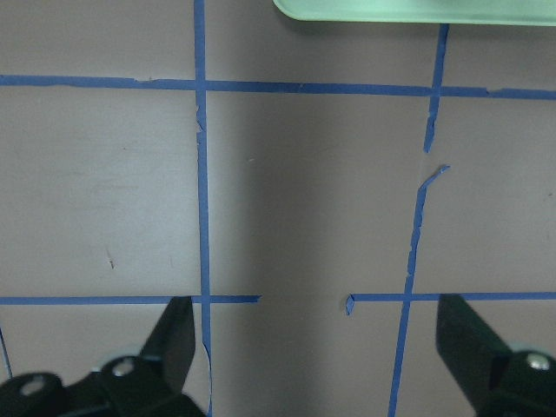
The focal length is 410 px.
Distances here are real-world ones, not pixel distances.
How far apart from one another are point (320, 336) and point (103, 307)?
0.255 meters

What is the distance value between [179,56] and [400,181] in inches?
10.26

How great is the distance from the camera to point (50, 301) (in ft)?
1.496

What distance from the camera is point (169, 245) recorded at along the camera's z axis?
446 mm

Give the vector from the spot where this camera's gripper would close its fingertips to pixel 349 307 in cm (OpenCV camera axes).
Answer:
(6.5, 8.1, 32.4)

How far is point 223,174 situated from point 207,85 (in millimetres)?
90

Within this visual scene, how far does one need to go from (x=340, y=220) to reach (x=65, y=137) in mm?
295

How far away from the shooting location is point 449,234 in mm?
466

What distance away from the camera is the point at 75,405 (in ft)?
0.313

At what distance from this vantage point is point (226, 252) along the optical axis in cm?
45.3

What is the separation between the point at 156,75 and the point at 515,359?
38.1 cm

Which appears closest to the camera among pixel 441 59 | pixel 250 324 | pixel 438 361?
pixel 441 59

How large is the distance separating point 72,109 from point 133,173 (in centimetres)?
8.3

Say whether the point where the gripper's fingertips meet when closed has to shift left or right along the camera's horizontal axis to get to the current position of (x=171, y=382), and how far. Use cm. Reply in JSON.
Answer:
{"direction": "left", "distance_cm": 4.3}

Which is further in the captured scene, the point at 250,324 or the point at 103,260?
the point at 250,324

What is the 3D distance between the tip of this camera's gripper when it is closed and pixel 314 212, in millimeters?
290

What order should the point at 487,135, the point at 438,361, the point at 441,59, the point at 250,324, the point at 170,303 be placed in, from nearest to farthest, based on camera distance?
the point at 170,303 → the point at 441,59 → the point at 487,135 → the point at 250,324 → the point at 438,361

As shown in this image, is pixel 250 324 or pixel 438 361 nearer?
pixel 250 324

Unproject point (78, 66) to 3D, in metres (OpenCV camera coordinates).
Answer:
(-0.196, -0.134, 0.385)

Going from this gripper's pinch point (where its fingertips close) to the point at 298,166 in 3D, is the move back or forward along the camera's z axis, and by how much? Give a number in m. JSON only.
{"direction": "forward", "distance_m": 0.271}

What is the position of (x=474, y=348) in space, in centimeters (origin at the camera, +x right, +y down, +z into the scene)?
(5.3, 4.0, 11.4)

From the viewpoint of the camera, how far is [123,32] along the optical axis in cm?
38.0

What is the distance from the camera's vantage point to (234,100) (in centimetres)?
40.5

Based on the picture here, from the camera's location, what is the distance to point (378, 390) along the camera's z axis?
0.525 metres

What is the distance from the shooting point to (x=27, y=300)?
0.454 m

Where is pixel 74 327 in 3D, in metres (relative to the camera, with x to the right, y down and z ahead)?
(-0.243, 0.139, 0.468)
